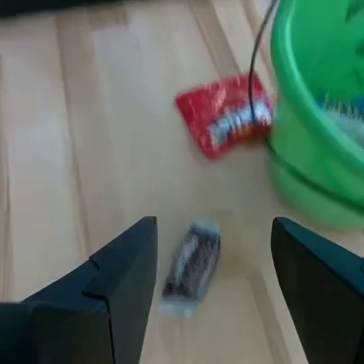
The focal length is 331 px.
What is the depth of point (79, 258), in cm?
24.3
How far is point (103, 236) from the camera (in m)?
0.250
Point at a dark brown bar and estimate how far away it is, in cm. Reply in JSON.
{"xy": [190, 260], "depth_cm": 23.0}
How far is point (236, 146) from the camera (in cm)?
28.5
